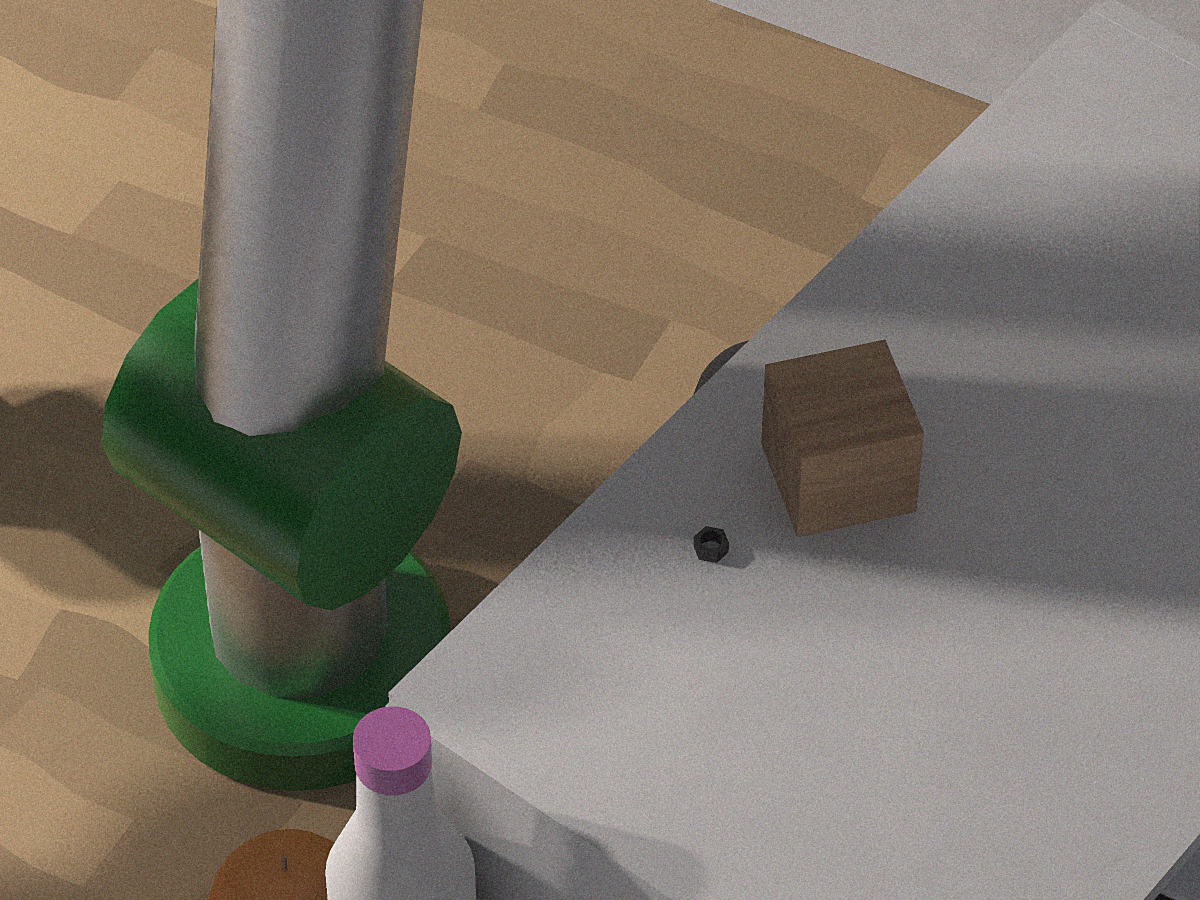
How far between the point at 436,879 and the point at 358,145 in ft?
0.954

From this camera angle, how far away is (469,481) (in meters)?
1.979

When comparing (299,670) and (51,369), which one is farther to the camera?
(51,369)

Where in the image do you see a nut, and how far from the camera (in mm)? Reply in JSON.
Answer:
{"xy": [711, 552], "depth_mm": 1711}

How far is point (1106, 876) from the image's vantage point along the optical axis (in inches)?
63.83

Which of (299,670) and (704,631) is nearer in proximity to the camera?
(704,631)

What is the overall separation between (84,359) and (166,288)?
0.059 m

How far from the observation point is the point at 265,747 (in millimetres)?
1843

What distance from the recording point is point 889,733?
166.3 cm

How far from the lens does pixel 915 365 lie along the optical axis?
1.782 metres

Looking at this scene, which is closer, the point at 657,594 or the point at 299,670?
the point at 657,594

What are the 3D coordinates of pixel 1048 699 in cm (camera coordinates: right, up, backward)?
(17.9, -10.0, -167.4)

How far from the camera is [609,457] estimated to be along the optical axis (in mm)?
1988

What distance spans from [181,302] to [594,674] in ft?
0.798

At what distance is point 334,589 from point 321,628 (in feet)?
0.209

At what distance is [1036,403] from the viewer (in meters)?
1.770

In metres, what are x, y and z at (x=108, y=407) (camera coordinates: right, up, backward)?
(-0.207, 0.018, -1.759)

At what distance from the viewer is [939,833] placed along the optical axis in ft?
5.360
